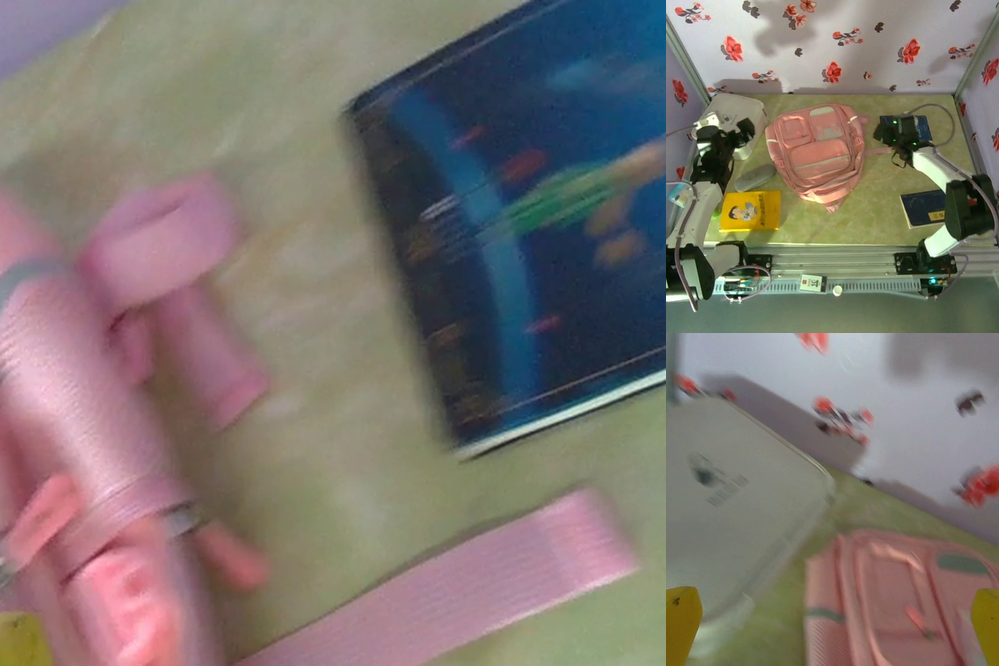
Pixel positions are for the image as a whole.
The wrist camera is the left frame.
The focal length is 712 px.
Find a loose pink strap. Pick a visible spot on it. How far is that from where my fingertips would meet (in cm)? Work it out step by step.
Where the fingertips would meet: at (394, 636), depth ≈ 9.3 cm
Loose pink strap: at (422, 623), depth ≈ 21.0 cm
Forward = object depth - fingertip depth = 21.0 - 9.3 = 11.7 cm
Right of the fingertips ≈ 1.1 cm
Down from the fingertips ≈ 4.2 cm
Straight-line distance = sqrt(forward^2 + right^2 + down^2) = sqrt(11.7^2 + 1.1^2 + 4.2^2) = 12.5 cm
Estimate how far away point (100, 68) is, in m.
0.347
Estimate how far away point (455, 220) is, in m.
0.231
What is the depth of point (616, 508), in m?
0.200
